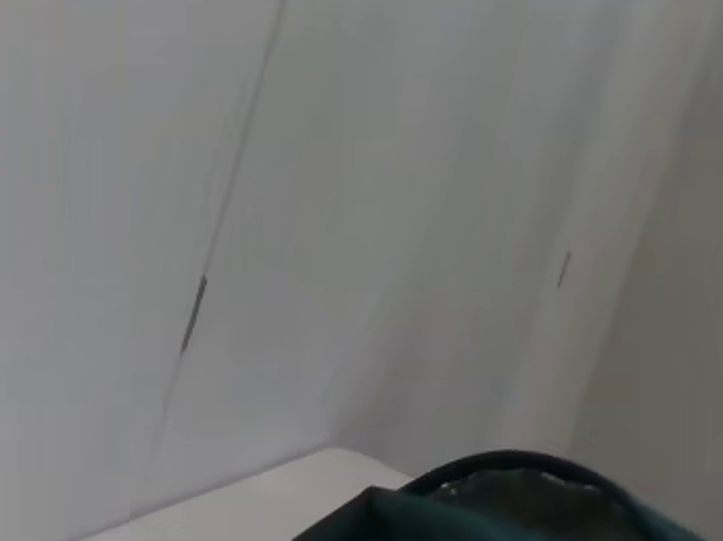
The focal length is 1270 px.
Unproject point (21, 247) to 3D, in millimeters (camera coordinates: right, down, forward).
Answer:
(-147, -10, 557)

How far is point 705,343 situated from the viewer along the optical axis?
176.7 cm

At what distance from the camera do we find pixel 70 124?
55.5 cm

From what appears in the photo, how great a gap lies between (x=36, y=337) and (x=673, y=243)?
131.5 cm

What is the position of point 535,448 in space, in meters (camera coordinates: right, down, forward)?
(0.224, 0.228, 1.634)

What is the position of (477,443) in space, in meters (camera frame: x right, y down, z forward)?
(0.124, 0.186, 1.367)

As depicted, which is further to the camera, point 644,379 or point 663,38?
point 644,379

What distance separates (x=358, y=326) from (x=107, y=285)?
1.096 feet

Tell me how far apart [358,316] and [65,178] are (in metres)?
0.392

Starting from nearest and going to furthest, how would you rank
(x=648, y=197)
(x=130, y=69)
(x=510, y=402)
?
1. (x=130, y=69)
2. (x=510, y=402)
3. (x=648, y=197)

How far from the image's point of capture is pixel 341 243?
85.2 cm

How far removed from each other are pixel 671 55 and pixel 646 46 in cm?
13.7

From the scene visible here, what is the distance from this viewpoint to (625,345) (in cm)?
180.0

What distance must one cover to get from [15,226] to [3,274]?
22mm

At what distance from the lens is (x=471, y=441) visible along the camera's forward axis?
1337 millimetres

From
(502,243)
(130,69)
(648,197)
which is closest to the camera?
(130,69)

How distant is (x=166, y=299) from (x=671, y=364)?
123.4 cm

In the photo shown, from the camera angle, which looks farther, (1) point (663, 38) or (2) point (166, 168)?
(1) point (663, 38)

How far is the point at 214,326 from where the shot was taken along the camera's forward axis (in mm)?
738

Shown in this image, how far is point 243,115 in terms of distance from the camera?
2.227 ft

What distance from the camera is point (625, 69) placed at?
1342 millimetres

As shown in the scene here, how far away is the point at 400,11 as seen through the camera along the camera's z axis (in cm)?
80.3

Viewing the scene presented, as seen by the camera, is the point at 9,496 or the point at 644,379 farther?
the point at 644,379
